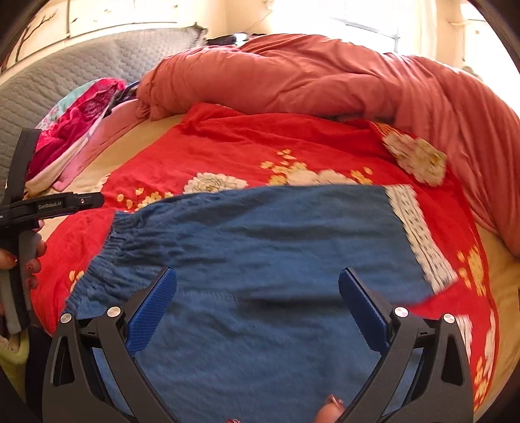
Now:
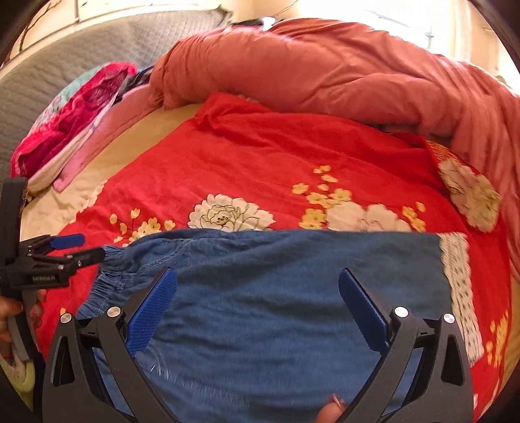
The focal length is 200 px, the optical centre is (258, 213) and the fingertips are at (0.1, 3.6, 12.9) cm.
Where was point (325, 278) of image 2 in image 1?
[288, 212]
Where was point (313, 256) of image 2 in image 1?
[277, 200]
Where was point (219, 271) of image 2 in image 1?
[210, 210]
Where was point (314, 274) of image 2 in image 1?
[279, 210]
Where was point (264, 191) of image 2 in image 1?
[239, 168]
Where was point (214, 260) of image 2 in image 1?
[205, 206]
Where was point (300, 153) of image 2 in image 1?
[266, 143]
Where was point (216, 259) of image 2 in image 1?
[207, 205]
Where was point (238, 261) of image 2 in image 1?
[221, 204]
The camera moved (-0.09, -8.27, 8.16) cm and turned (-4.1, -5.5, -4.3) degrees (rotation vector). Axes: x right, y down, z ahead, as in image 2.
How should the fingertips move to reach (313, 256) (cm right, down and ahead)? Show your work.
In image 1: (277, 200)
Lens distortion: small
Without the rotation = (277, 200) rotated by (4.1, 5.5, 4.3) degrees = (298, 187)
Shift in y = 187 - 256 = -69 px
Pixels from centre = 187 - 213 = -26 px
Depth = (focal length * move down - pixels from centre * move ahead) / shift = (200 * (-8.27) - (-26) * 8.16) / (-69) = (-1654 - (-212.16)) / (-69) = -1441.84 / (-69) = 20.9 cm
Right of the camera ~ 6.0 cm
Down from the camera ~ 4.6 cm
From the fingertips = (right, down, depth) - fingertips = (6.0, 4.6, 20.9) - (0.1, 3.6, 12.9) = (5.9, 1.0, 8.0) cm
Is that point where the fingertips would close? no
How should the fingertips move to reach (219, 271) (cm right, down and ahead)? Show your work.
In image 1: (210, 210)
Lens distortion: small
Without the rotation = (210, 210) rotated by (4.1, 5.5, 4.3) degrees = (231, 193)
Shift in y = 193 - 271 = -78 px
Pixels from centre = 193 - 213 = -20 px
Depth = (focal length * move down - pixels from centre * move ahead) / shift = (200 * (-8.27) - (-20) * 8.16) / (-78) = (-1654 - (-163.2)) / (-78) = -1490.8 / (-78) = 19.1 cm
Right of the camera ~ -3.9 cm
Down from the camera ~ 5.7 cm
From the fingertips = (right, down, depth) - fingertips = (-3.9, 5.7, 19.1) - (0.1, 3.6, 12.9) = (-4.0, 2.1, 6.2) cm
Is that point where the fingertips would close? no
